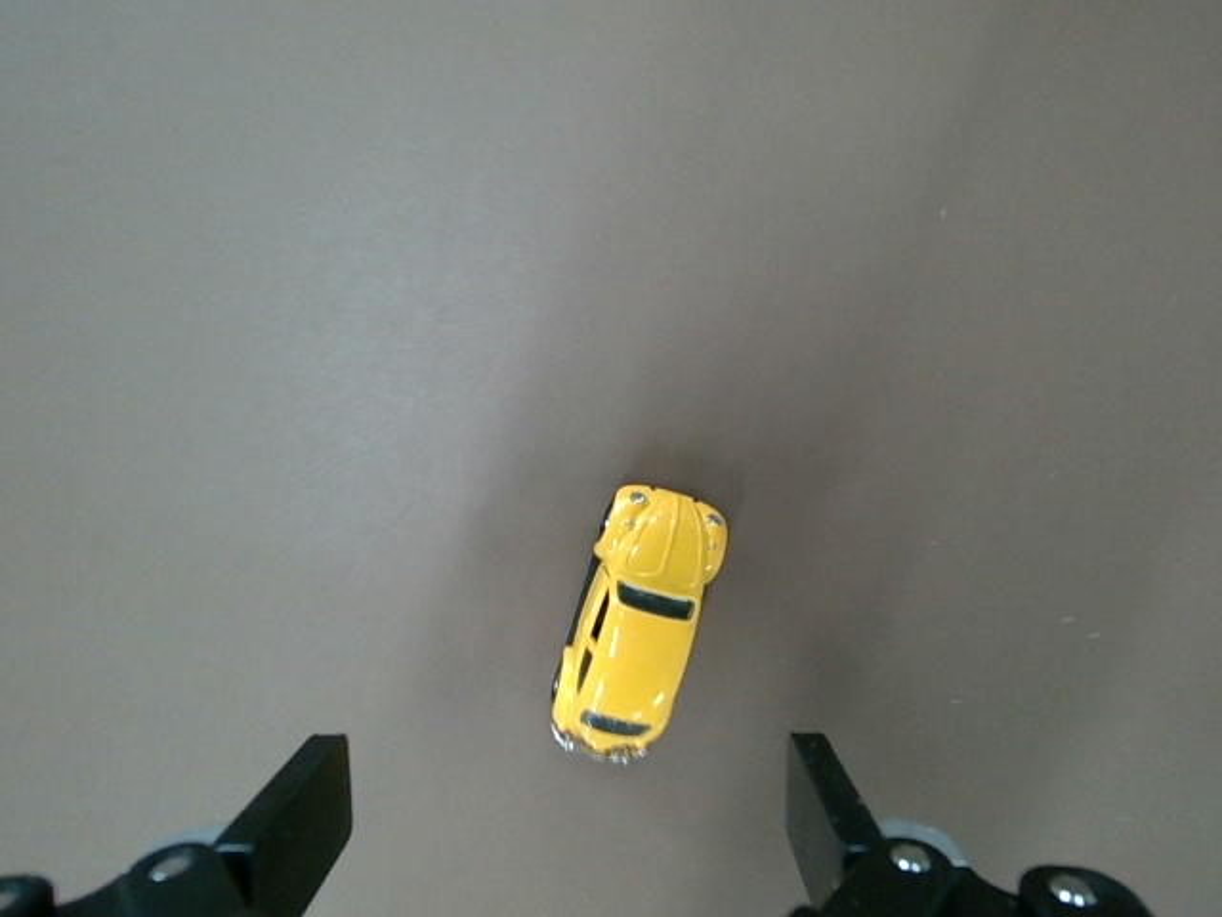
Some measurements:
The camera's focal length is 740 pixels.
Prompt: Estimate the physical length of the car at pixel column 640, row 623 from the picture. Measure in centimeters. Roughly is fine. Digits only.
Response: 11

Prompt: Would the car at pixel column 640, row 623 make it through a 9 cm-wide passage?
Response: yes

